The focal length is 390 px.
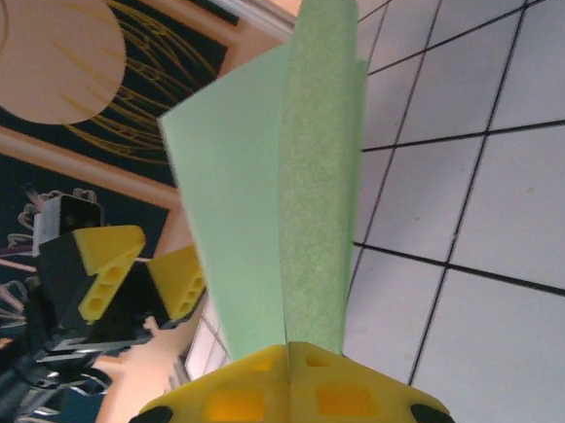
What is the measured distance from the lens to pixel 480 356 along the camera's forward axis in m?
0.227

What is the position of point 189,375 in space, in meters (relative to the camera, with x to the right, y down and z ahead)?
(-0.168, 0.297, 0.681)

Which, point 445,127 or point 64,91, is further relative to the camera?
point 64,91

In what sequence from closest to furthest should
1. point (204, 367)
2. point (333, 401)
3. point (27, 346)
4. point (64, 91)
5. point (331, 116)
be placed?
1. point (333, 401)
2. point (331, 116)
3. point (27, 346)
4. point (204, 367)
5. point (64, 91)

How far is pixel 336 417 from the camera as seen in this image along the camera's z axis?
5.9 cm

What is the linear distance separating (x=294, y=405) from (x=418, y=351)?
235 mm

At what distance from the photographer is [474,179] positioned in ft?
0.904

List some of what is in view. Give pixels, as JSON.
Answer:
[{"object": "green paper", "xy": [260, 199]}]

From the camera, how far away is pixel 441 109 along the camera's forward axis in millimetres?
329

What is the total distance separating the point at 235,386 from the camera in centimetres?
7.0

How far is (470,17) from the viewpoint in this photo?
336mm

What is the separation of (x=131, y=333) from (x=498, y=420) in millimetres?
248

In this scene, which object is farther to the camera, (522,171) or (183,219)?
(183,219)

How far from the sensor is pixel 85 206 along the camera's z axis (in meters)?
0.325

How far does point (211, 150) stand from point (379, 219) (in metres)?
0.219

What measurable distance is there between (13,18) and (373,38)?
0.604m

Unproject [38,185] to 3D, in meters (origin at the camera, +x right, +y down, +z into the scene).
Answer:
(-0.429, -0.046, 0.669)

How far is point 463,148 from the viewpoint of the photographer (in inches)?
11.56
